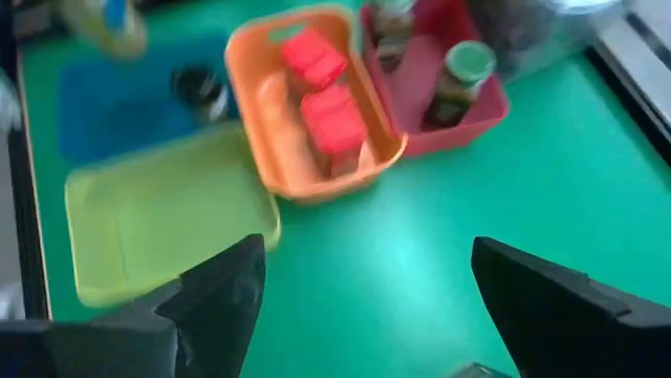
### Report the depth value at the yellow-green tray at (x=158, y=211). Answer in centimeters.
38.4 centimetres.

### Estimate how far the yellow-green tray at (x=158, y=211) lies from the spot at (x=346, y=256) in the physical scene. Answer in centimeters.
21.8 centimetres.

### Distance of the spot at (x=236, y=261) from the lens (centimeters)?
8.4 centimetres.

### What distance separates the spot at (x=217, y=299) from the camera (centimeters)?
7.1 centimetres.

